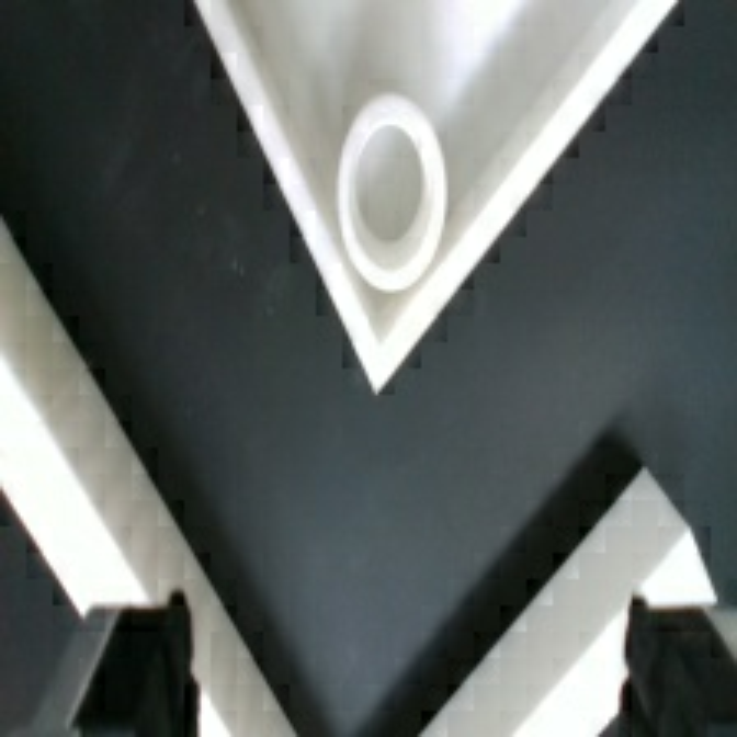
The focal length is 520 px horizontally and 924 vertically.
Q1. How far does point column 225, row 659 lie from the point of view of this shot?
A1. It's about 7.3 inches away.

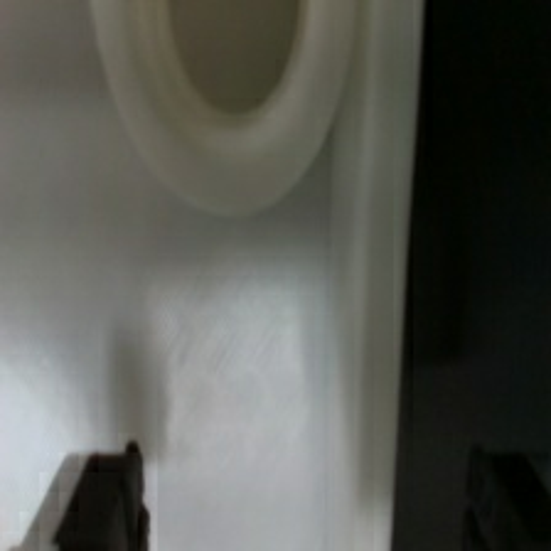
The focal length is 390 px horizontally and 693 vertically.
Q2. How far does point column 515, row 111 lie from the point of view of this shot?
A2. It's about 3.4 inches away.

